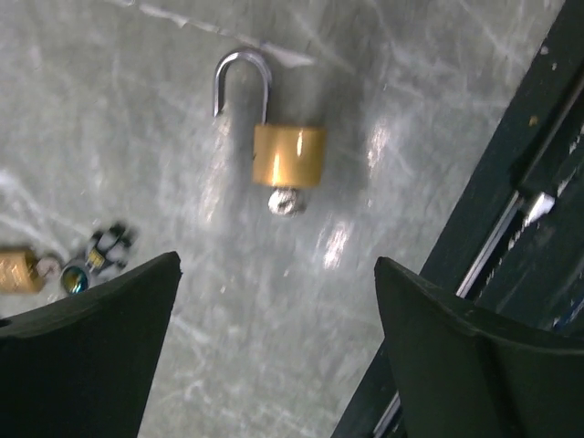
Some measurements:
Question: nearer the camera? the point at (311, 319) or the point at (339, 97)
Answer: The point at (339, 97).

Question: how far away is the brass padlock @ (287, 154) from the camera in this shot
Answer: 0.182 m.

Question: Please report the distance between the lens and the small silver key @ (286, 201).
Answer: 0.209 m.

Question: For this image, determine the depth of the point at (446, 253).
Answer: 0.223 m.

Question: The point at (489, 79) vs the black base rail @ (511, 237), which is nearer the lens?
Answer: The point at (489, 79).

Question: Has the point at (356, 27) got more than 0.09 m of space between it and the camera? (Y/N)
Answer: Y.

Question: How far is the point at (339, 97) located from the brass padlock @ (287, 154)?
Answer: 0.040 m.

